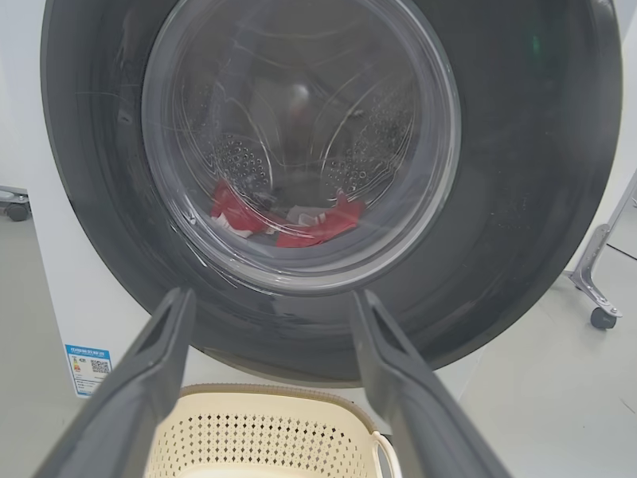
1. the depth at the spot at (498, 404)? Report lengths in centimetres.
73
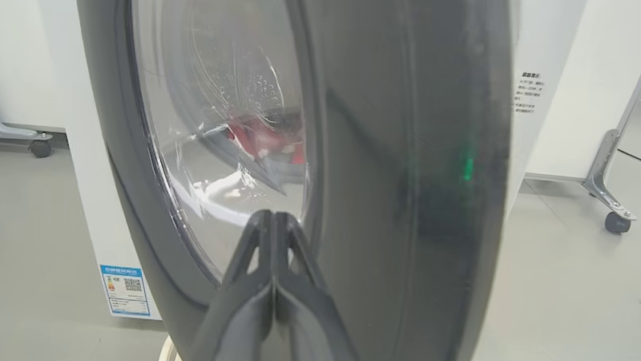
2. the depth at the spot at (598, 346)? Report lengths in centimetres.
71
